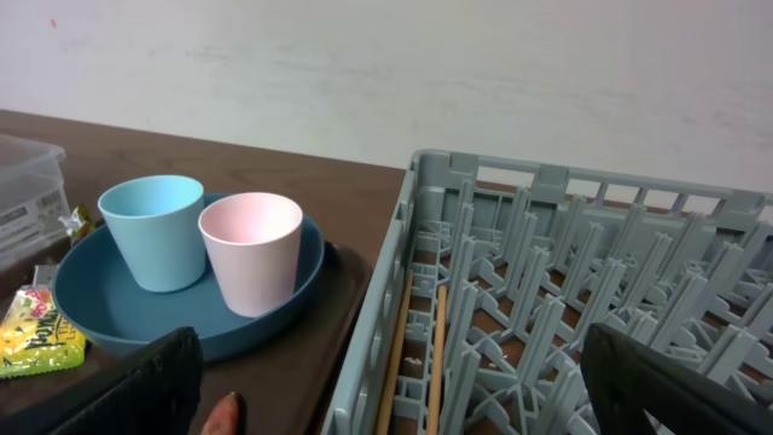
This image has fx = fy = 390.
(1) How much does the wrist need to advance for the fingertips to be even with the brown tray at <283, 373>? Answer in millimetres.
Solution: approximately 135 millimetres
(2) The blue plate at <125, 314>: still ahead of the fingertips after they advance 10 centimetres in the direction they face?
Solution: yes
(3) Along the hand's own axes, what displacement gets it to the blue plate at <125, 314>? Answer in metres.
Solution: left: 0.204 metres, then down: 0.127 metres, then forward: 0.173 metres
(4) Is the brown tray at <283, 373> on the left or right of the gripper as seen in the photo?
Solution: left
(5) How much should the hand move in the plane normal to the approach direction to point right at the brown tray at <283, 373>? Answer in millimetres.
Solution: left: 72 millimetres, then down: 148 millimetres
